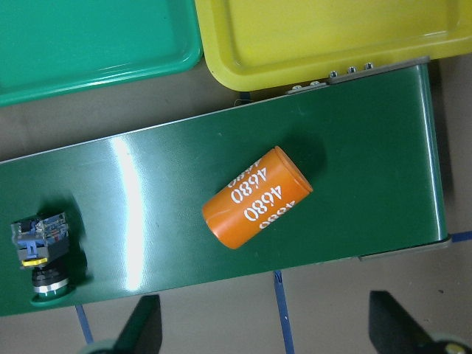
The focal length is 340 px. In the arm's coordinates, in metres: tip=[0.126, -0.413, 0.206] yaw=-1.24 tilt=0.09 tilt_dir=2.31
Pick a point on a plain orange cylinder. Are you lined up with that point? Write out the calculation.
Plain orange cylinder: pixel (269, 188)
Going straight down, the gripper lands at: (264, 230)
Gap right in the image ≈ 0.005 m
Gap up in the image ≈ 0.035 m
Image right, in the arm's axes = (cos(yaw), sin(yaw)) = (cos(-1.24), sin(-1.24)) = (0.325, -0.946)
Image up, in the arm's axes = (-sin(yaw), cos(yaw)) = (0.946, 0.325)
Move = gap right × image right + gap up × image up = 0.005 × (0.325, -0.946) + 0.035 × (0.946, 0.325) = (0.035, 0.007) m
Target = tip + move = (0.126, -0.413) + (0.035, 0.007) = (0.161, -0.406) m
Distance to move = √(0.035² + 0.007²) = 0.036 m
Lined up (within 0.02 m)? 0.036 ≥ 0.02, so no
